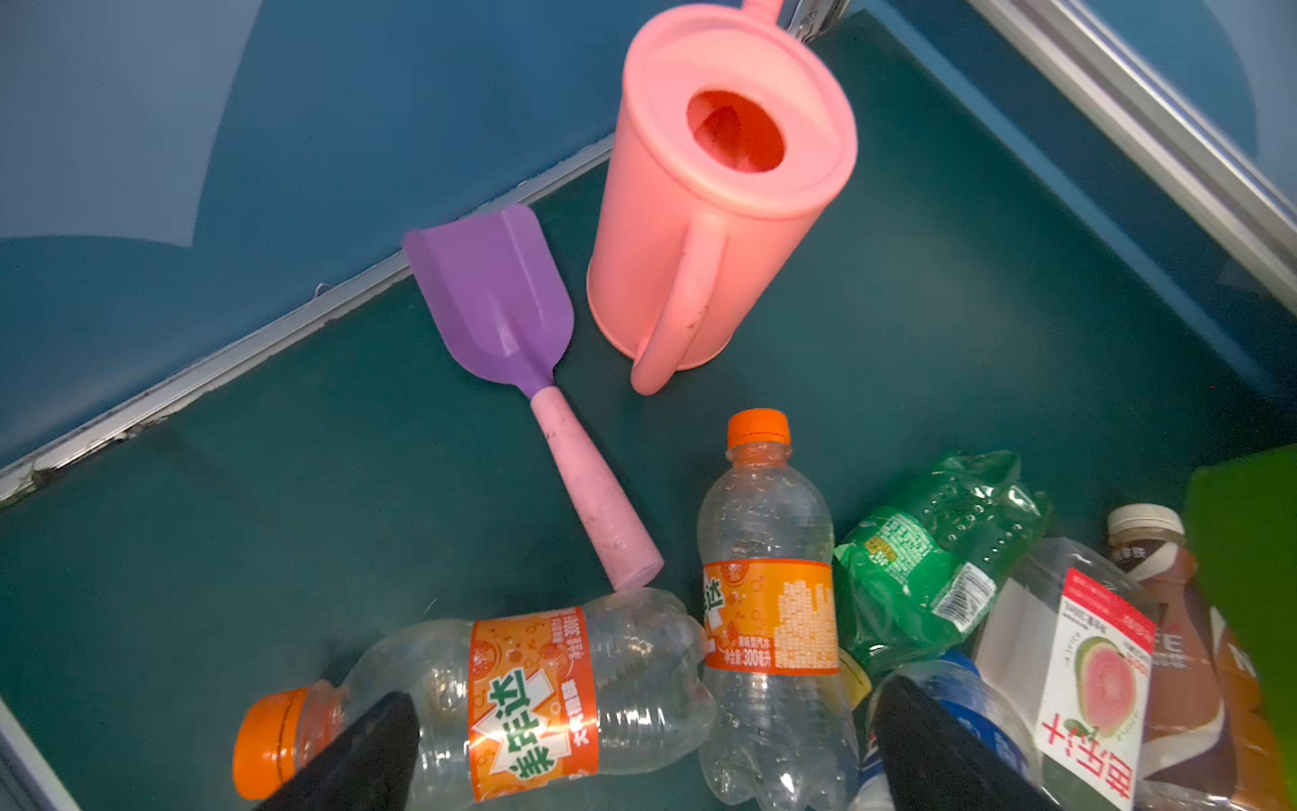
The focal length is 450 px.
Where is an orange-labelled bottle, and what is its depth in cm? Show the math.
Pixel: (533, 701)
Edges: (234, 750), (697, 674)
Apparent span = √((697 − 234)² + (750 − 674)²) = 469 px
Actual span ≈ 15.3 cm
Distance from the camera = focal length × actual span ÷ apparent span = 450 × 15.3 ÷ 469 = 14.7 cm
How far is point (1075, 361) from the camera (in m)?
0.348
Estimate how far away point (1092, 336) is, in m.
0.361
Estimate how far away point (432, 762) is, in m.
0.144
